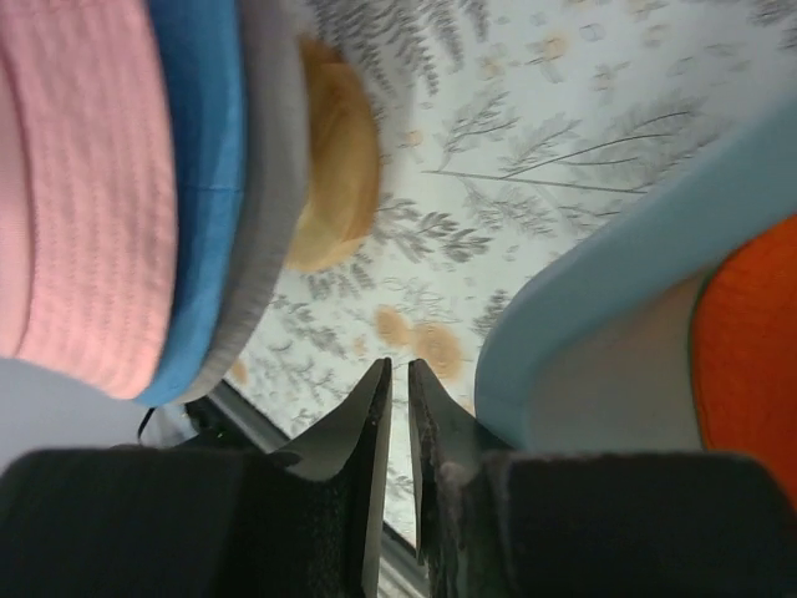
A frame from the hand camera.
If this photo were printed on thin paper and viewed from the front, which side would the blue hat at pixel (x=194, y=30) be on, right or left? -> left
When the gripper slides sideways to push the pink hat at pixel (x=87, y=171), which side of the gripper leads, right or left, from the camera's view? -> left
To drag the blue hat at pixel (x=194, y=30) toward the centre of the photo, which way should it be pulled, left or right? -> right
